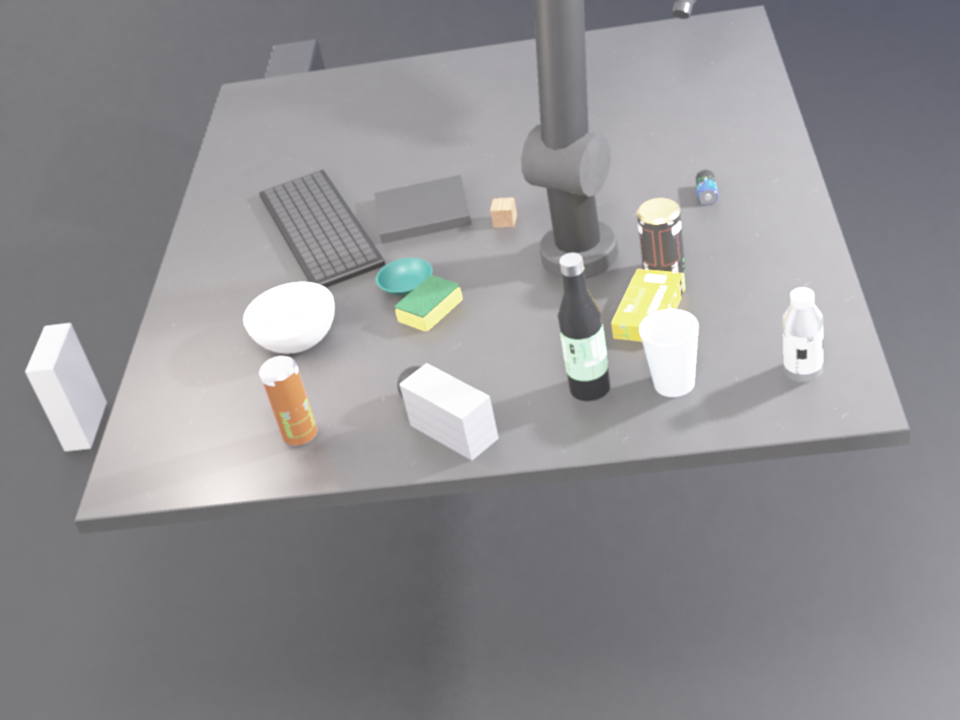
<question>The can at (288, 400) nearer to the lens than the bowl at (403, 275)?</question>
<answer>Yes.</answer>
<question>From where this photo was taken, how far away is the spot at pixel (653, 309)?</question>
<answer>2.02 m.</answer>
<question>How far off is the block at (449, 411) from the bowl at (403, 275)?</question>
<answer>0.46 m.</answer>
<question>3 m — is the block at (449, 411) closer than that to the camera?</question>
<answer>Yes.</answer>
<question>Let me know the depth of the spot at pixel (289, 245).</question>
<answer>2.36 m.</answer>
<question>Work out whether the spot at pixel (886, 338) or the spot at pixel (558, 218) is the more distant one.</question>
<answer>The spot at pixel (886, 338).</answer>
<question>From the camera's viewpoint, is the spot at pixel (224, 562) closer in than the spot at pixel (675, 293)?</question>
<answer>No.</answer>
<question>Can you tell if the spot at pixel (453, 388) is more than 1 m away from the camera?</question>
<answer>Yes.</answer>
